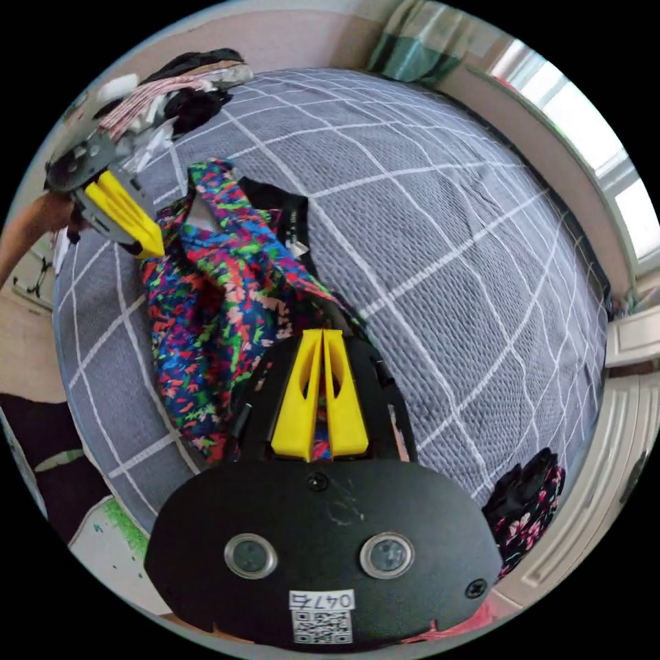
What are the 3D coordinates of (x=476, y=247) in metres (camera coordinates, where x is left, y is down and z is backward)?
(-0.232, -0.137, -0.239)

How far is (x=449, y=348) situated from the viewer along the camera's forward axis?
20.4 cm

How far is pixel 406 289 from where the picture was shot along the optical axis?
0.688 ft

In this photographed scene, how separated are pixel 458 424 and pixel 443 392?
5.3 centimetres

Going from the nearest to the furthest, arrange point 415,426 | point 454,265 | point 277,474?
point 277,474, point 415,426, point 454,265

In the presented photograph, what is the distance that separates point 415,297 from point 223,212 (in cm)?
24.1

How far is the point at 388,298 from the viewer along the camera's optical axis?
8.14 inches

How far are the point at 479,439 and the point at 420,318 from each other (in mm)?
188

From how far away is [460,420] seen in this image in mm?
192

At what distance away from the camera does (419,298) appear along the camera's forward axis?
0.210m

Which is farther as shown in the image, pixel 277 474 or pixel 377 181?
pixel 377 181

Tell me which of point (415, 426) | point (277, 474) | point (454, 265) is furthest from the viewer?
point (454, 265)

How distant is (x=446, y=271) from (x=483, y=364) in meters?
0.132

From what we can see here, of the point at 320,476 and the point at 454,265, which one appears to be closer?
the point at 320,476

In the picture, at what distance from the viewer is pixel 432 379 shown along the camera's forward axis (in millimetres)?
194

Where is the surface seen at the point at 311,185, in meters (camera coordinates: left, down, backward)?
(0.029, -0.201, -0.217)

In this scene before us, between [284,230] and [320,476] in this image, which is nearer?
[320,476]

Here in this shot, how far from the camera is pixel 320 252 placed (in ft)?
0.674

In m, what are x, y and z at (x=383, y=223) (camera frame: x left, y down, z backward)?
(-0.067, -0.144, -0.225)

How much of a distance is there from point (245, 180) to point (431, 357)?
0.331 metres

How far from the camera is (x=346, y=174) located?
22.8 cm

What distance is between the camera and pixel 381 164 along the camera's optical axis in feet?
0.794

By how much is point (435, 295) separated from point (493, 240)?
212mm
